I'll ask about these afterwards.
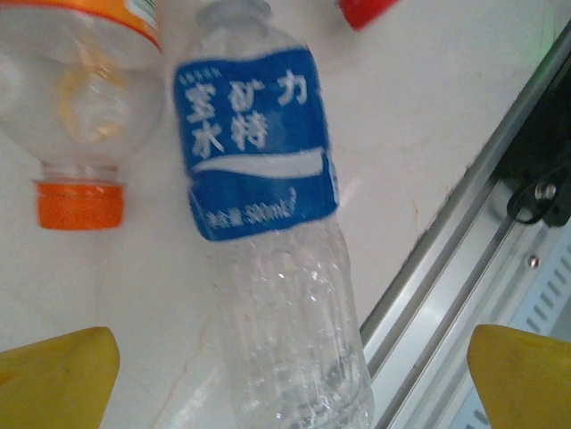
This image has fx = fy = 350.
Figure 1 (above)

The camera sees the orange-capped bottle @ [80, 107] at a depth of 12.0 cm.
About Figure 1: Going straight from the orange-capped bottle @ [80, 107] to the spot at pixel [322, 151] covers 8.8 cm.
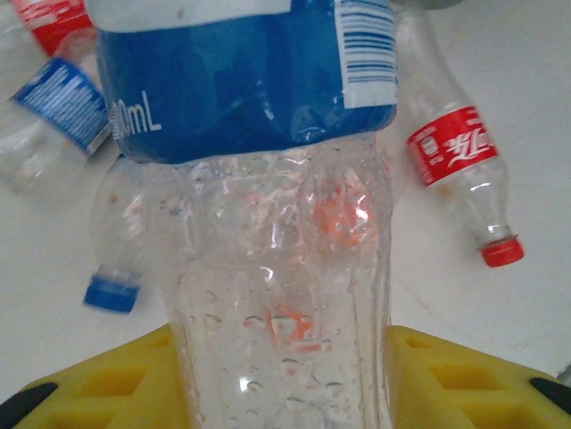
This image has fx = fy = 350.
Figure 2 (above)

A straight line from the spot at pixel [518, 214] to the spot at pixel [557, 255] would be 5.2 cm long.
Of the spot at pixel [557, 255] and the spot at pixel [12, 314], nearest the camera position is the spot at pixel [12, 314].
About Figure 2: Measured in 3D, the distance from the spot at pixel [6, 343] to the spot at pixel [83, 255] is 7.2 cm.
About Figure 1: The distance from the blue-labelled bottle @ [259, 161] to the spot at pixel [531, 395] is 9.8 cm.
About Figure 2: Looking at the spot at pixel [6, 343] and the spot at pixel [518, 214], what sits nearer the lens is the spot at pixel [6, 343].
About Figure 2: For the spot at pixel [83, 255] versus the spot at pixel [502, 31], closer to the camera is the spot at pixel [83, 255].
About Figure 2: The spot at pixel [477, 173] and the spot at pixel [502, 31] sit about 23.8 cm from each other.
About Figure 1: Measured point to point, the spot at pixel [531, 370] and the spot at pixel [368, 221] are 14.1 cm apart.
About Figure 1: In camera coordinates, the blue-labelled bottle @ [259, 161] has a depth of 12.6 cm.
